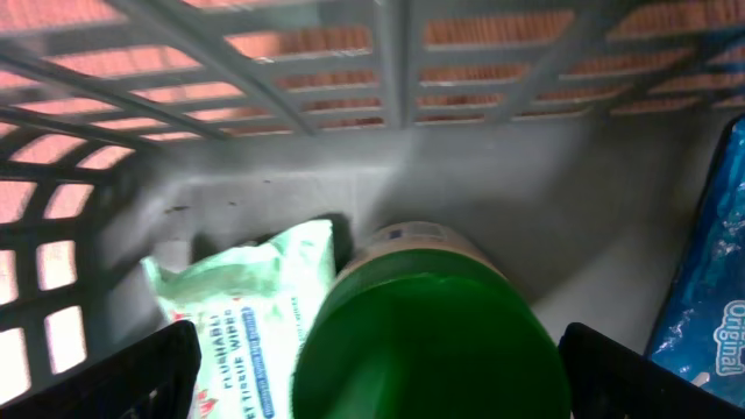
- If the camera image were flipped horizontally, on which side of the green lid located at 431,347 would the pale green wipes packet located at 249,292 appear, right or left?
A) right B) left
- A) right
- If the camera photo were rotated 180 degrees, which side of the green lid located at 431,347 would the pale green wipes packet located at 249,292 appear on: left or right?
A) left B) right
- B) right
- Suppose the green lid located at 431,347 were placed in the pale green wipes packet located at 249,292's spot. Would it appear smaller in the camera image than it does now?
A) no B) yes
- B) yes
